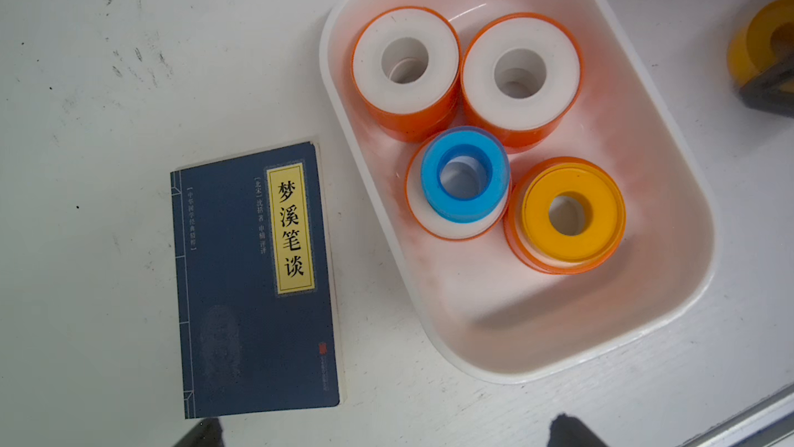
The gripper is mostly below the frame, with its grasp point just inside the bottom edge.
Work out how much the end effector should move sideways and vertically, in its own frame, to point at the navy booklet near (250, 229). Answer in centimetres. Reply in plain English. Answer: To line the gripper up with the navy booklet near (250, 229) in its own frame, it should move 11.5cm left and 4.5cm down.
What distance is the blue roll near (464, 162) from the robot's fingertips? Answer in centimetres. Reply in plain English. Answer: From the end effector fingertips to the blue roll near (464, 162) it is 17.8cm.
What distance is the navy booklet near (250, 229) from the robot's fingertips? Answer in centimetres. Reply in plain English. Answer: From the end effector fingertips to the navy booklet near (250, 229) it is 23.1cm.
